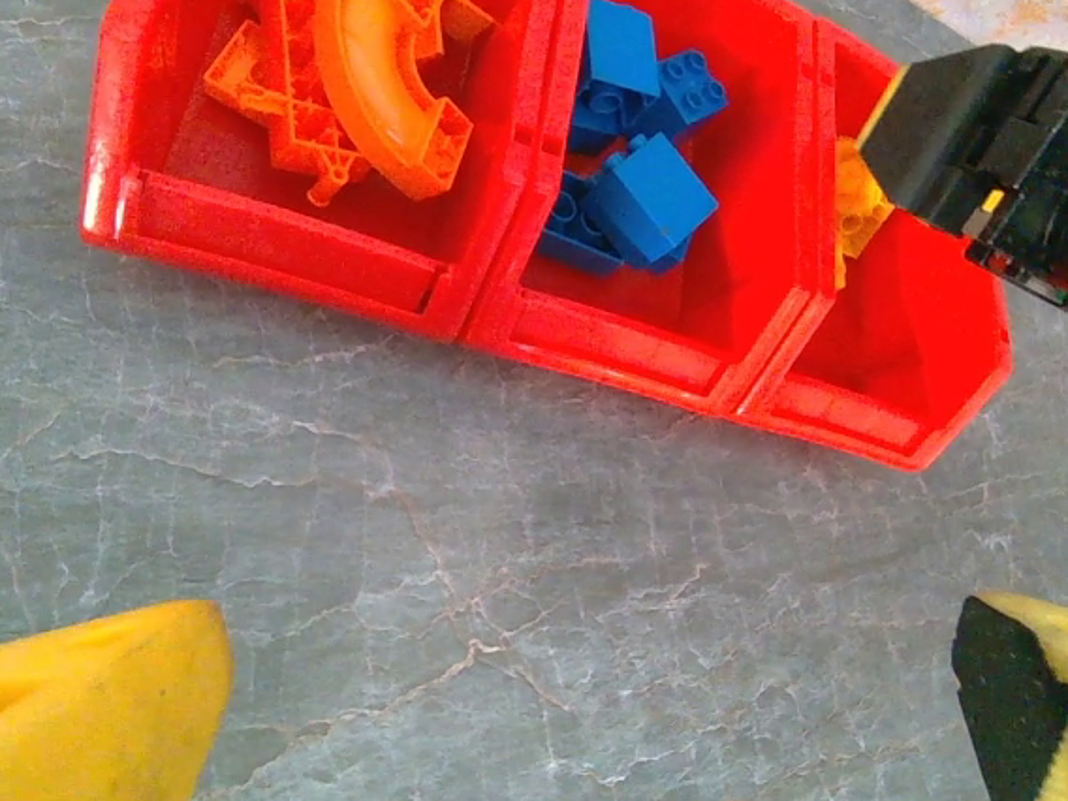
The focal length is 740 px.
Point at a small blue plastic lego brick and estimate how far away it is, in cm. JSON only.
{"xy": [647, 200], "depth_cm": 28.5}
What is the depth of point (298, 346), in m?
0.27
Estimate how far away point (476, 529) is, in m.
0.28
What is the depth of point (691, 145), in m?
0.38
